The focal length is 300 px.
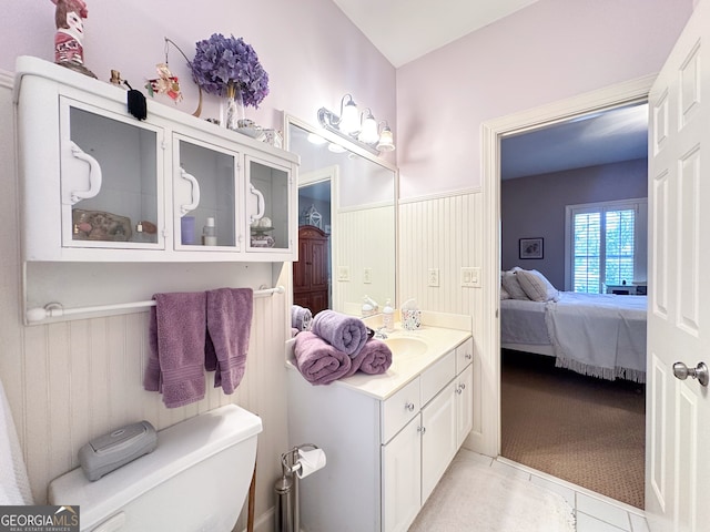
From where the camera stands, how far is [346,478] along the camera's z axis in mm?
1153

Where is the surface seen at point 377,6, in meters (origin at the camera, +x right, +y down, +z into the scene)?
(0.13, -1.44, 1.65)

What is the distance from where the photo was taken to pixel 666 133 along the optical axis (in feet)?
3.79

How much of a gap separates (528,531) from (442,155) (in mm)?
2039

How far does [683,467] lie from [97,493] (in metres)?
1.74

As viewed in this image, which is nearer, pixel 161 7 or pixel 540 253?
pixel 161 7

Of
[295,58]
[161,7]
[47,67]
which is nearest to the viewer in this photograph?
[47,67]

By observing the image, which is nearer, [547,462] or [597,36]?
[597,36]

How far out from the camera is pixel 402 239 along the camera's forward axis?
7.11ft

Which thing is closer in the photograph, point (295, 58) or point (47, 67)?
point (47, 67)

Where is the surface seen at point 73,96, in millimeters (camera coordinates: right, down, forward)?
(-618, -372, 655)

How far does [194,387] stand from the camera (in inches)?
36.2

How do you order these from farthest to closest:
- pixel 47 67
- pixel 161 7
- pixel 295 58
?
pixel 295 58 > pixel 161 7 > pixel 47 67

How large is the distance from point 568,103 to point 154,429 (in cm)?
229

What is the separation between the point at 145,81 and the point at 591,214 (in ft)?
19.4

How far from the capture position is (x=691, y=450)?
93 cm

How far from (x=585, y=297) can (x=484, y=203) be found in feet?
8.62

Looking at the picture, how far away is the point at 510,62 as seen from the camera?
5.67ft

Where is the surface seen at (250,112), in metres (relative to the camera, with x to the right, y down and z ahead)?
(-0.43, -0.63, 1.21)

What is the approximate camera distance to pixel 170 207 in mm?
813

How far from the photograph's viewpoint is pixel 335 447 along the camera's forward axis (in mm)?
1186

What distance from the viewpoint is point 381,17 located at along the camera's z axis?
67.9 inches

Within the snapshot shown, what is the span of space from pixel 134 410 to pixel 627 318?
3510mm
